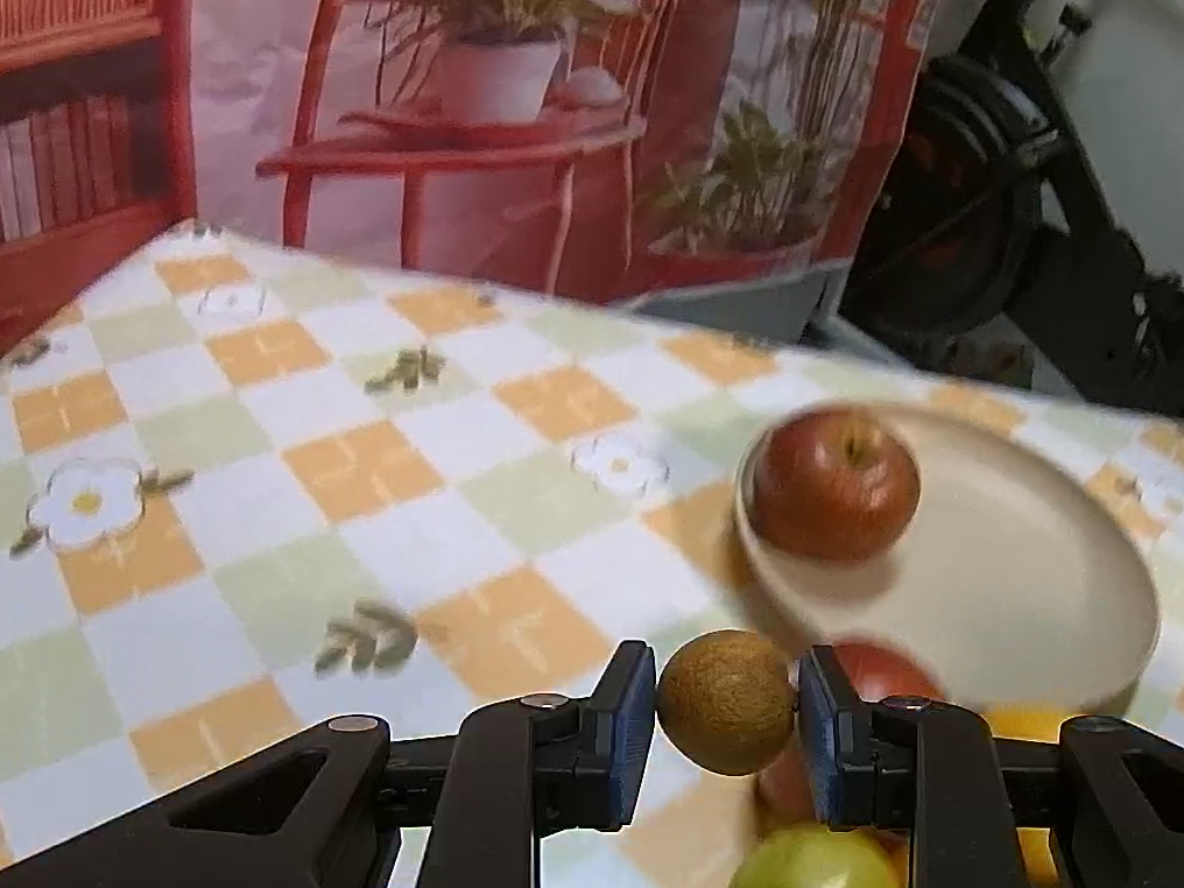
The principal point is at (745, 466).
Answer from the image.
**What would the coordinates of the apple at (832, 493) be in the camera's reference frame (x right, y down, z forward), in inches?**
[1.7, 0.5, 12.9]

